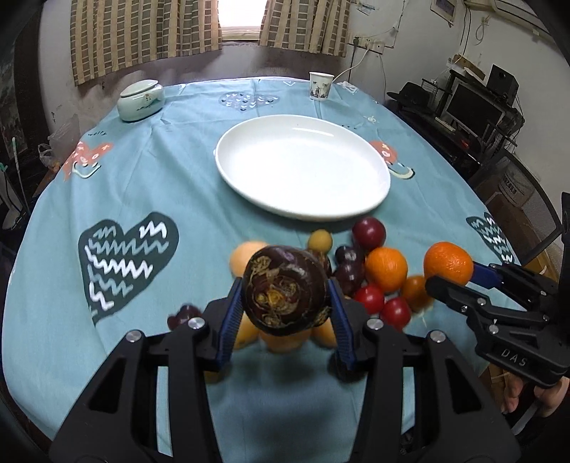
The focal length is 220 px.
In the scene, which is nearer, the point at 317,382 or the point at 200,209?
the point at 317,382

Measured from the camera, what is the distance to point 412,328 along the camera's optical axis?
0.180m

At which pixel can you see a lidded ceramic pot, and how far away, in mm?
(141, 100), 379 mm

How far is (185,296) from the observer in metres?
0.182

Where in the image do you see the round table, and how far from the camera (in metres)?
(143, 171), 0.287 metres

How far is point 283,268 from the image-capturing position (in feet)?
0.309

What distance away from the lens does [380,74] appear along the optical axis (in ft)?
3.505

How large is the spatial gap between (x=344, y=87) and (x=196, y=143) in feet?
2.024

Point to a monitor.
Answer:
(474, 107)

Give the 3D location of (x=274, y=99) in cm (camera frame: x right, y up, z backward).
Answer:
(-2.7, 34.3, -52.3)

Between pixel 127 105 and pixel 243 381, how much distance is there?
59.6 cm

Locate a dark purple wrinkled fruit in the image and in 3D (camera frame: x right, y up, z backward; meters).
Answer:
(285,287), at (0.000, -0.026, -0.092)

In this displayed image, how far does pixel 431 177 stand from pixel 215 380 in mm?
469

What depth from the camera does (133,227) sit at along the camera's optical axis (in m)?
0.222

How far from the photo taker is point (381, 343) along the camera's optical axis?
6.0 cm

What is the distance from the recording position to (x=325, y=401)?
13.3cm

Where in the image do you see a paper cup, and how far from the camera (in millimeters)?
(321, 86), 522 millimeters

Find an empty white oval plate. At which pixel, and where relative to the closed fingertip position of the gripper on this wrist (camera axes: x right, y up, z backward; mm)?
(303, 167), offset (28, 122, -189)

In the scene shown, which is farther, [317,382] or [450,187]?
[450,187]

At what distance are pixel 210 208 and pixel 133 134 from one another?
12.59 inches

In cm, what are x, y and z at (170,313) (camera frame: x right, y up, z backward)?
(-10.4, -8.0, -16.9)

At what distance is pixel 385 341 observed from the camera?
61 millimetres

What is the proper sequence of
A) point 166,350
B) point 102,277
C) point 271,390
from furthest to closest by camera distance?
point 102,277 → point 271,390 → point 166,350
